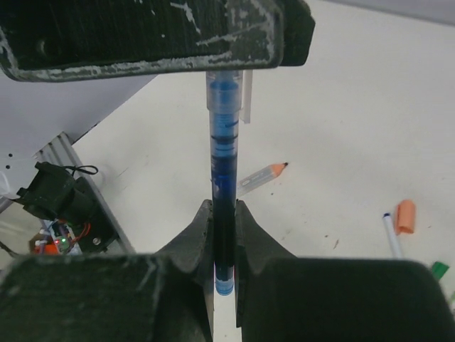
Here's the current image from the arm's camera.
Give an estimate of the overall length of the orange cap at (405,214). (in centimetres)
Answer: About 4.2 cm, I think.
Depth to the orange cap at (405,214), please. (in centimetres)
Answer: 35.2 cm or so.
